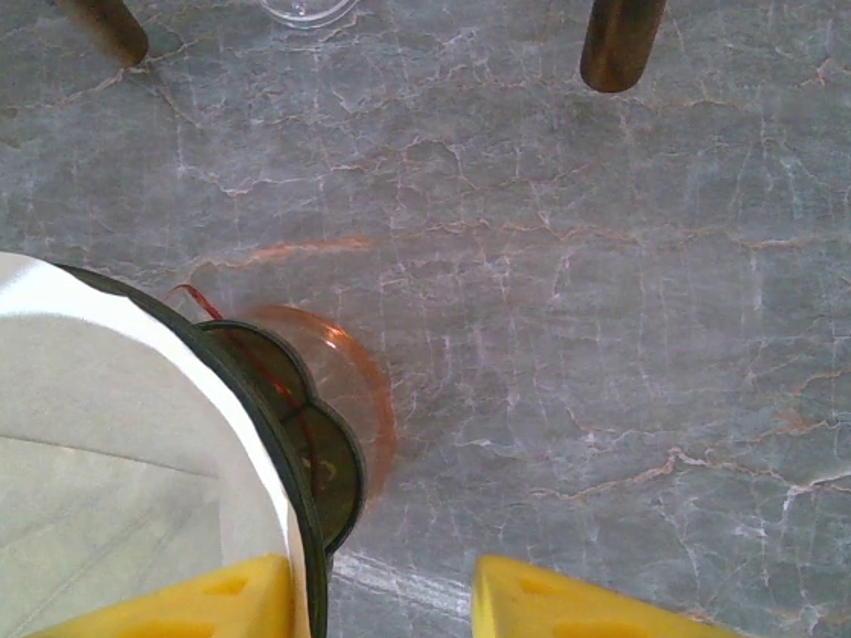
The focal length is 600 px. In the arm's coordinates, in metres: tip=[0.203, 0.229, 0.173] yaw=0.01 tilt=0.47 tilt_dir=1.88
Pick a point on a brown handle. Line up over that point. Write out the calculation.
Brown handle: at (621, 31)
Where the gripper would land: (438, 440)
Gap right in the picture ≈ 0.060 m
Gap up in the picture ≈ 0.138 m
Picture right, in the arm's axes = (cos(yaw), sin(yaw)) = (cos(0.01), sin(0.01)) = (1.000, 0.010)
Picture up, in the arm's axes = (-sin(yaw), cos(yaw)) = (-0.010, 1.000)
Move = gap right × picture right + gap up × picture up = 0.060 × (1.000, 0.010) + 0.138 × (-0.010, 1.000) = (0.059, 0.139) m
Goal = tip + move = (0.203, 0.229) + (0.059, 0.139) = (0.262, 0.368) m
Length of the move = √(0.059² + 0.139²) = 0.151 m
Lined up before moving (within 0.02 m)? 0.151 ≥ 0.02, so no
